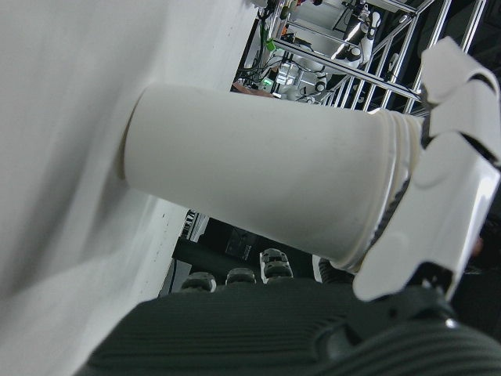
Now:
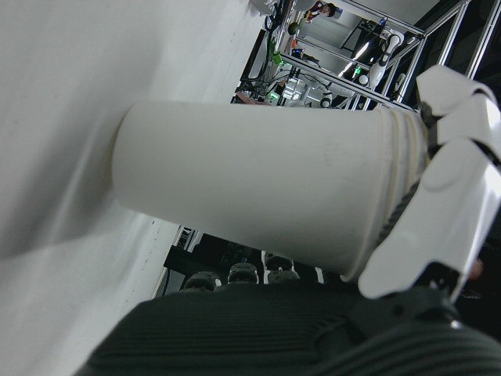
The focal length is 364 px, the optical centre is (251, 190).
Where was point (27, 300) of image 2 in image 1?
[60, 294]
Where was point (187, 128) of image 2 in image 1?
[200, 127]
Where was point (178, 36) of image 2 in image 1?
[182, 37]
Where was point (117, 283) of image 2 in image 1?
[133, 275]
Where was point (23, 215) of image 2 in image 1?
[58, 217]
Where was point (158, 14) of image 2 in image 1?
[165, 19]
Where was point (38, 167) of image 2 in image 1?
[69, 172]
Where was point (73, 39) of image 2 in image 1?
[96, 53]
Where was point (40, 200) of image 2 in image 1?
[70, 202]
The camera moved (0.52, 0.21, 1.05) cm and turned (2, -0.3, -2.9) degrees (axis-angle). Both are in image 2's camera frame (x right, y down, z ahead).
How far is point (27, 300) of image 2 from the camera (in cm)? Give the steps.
Same point in image 1: (60, 294)
Lens distortion: small
Without the rotation = (60, 294) rotated by (-2, 0.3, 2.9) degrees = (55, 298)
Shift in x = 55 - 27 = 28 px
Pixels from centre = 55 - 251 = -196 px
Depth = (focal length * move right - pixels from centre * move ahead) / shift = (364 * 0.52 - (-196) * 1.05) / 28 = (189.28 - (-205.8)) / 28 = 395.08 / 28 = 14.1 cm
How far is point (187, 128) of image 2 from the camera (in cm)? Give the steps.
Same point in image 1: (200, 127)
Lens distortion: small
Without the rotation = (200, 127) rotated by (-2, 0.3, 2.9) degrees = (205, 138)
Shift in x = 205 - 187 = 18 px
Pixels from centre = 205 - 251 = -46 px
Depth = (focal length * move right - pixels from centre * move ahead) / shift = (364 * 0.52 - (-46) * 1.05) / 18 = (189.28 - (-48.3)) / 18 = 237.58 / 18 = 13.2 cm
